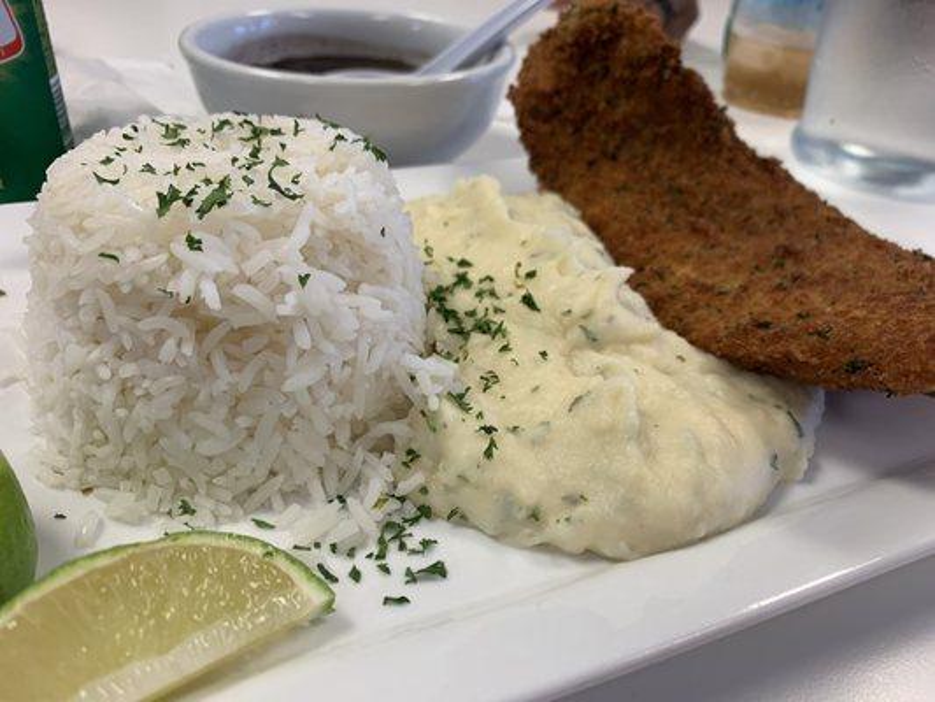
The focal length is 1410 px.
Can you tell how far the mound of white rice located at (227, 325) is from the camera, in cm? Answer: about 31.1cm
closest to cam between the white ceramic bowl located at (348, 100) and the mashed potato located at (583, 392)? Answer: the mashed potato
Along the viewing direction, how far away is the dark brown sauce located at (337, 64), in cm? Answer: about 48.1cm
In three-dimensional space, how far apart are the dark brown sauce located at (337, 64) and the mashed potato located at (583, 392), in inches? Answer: about 8.2in
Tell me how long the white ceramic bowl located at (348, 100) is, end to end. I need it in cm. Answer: about 10.2cm
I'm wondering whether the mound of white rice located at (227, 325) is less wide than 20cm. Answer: yes
